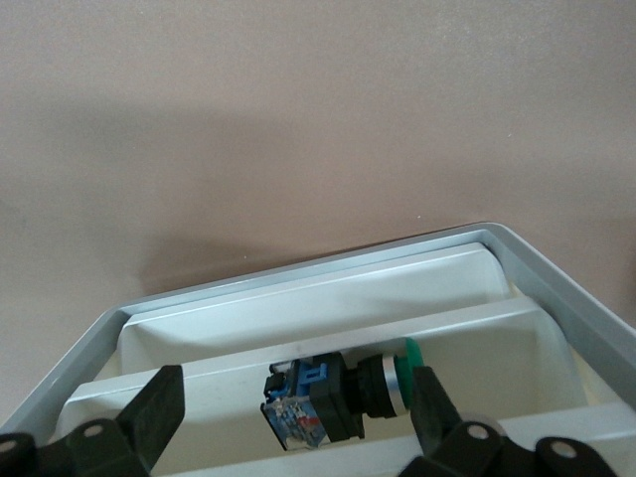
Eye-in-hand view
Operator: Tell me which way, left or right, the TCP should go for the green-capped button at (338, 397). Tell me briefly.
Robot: right
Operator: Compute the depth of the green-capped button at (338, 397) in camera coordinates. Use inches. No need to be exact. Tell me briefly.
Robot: 7 inches from the camera.
